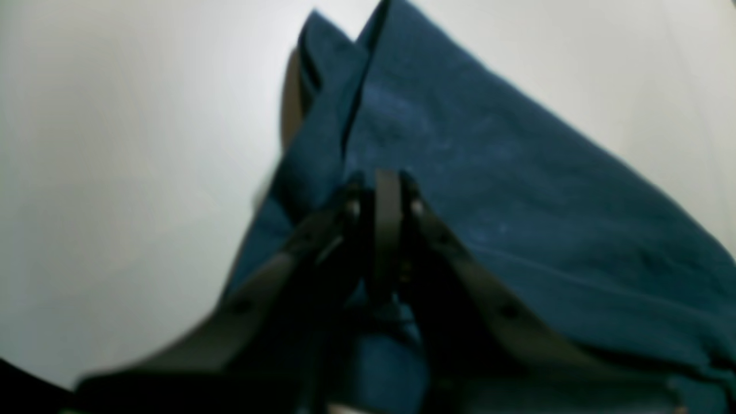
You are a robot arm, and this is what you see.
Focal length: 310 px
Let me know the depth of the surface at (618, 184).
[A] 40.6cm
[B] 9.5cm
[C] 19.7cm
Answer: C
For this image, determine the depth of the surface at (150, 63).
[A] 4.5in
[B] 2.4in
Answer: A
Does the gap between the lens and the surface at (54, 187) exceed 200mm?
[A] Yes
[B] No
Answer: B
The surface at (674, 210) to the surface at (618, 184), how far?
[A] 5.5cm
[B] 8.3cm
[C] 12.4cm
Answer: A
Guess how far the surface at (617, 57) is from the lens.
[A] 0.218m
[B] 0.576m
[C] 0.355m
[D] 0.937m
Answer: A
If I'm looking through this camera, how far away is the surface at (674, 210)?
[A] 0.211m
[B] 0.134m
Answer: A
